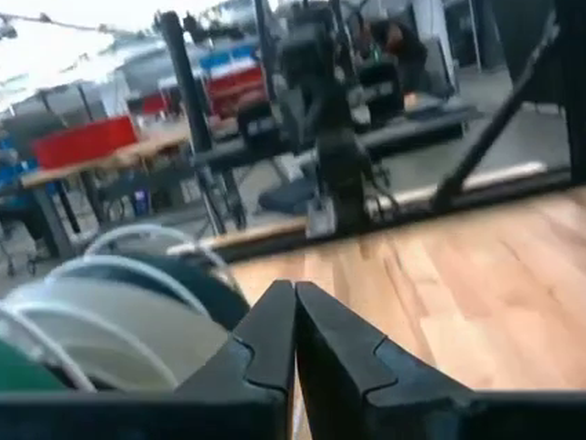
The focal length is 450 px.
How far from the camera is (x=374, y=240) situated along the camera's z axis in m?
0.72

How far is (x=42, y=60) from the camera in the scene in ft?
15.20

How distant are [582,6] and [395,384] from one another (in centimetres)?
76.5

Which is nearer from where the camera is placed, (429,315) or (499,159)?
(429,315)

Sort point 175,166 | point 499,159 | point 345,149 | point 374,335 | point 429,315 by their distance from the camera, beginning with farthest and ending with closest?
point 175,166 > point 499,159 > point 345,149 > point 429,315 > point 374,335

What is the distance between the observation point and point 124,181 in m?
3.34

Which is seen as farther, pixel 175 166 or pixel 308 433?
pixel 175 166

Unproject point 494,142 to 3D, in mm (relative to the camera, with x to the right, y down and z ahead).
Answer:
(308, -119, 715)

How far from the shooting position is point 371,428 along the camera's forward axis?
2.29 inches

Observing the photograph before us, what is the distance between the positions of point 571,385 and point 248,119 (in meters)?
0.43

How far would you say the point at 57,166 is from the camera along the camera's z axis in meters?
2.75

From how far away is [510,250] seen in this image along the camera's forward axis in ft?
1.91

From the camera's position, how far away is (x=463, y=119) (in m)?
1.20

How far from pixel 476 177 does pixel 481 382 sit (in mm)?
532

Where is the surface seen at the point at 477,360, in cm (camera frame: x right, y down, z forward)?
(16.2, 12.4, 40.7)

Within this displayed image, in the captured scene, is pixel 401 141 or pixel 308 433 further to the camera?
pixel 401 141

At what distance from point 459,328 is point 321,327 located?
41.7cm

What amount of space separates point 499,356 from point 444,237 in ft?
0.92

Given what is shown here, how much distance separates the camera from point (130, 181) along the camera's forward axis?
10.970 feet

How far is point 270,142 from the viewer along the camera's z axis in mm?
581

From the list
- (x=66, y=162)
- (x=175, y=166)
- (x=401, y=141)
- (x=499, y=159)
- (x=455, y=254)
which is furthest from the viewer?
(x=175, y=166)

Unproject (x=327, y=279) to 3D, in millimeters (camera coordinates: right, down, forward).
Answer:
(46, 83, 631)

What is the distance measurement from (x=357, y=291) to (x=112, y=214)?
11.407 feet
